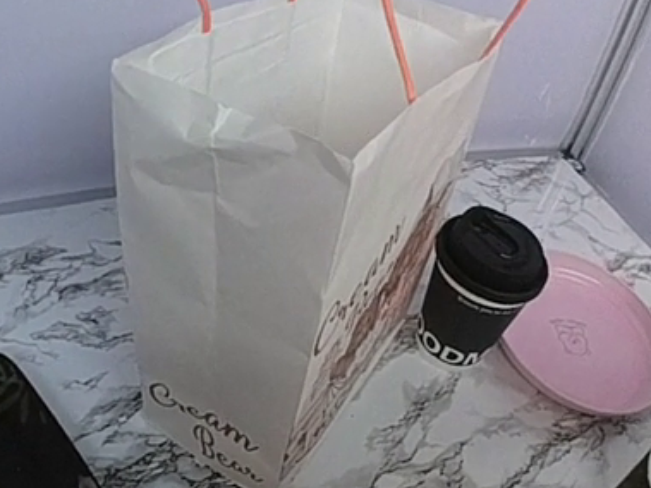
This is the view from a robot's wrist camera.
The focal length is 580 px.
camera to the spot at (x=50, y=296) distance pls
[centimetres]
I'd estimate 45.2 cm.
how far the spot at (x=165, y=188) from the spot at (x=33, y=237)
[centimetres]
The distance is about 33.6 cm.
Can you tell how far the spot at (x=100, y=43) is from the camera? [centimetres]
Roughly 48.2 cm from the viewpoint.
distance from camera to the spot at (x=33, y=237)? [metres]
0.497 m or so.
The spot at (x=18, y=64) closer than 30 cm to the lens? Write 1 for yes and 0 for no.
0
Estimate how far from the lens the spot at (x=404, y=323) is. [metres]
I'd say 0.501 m.
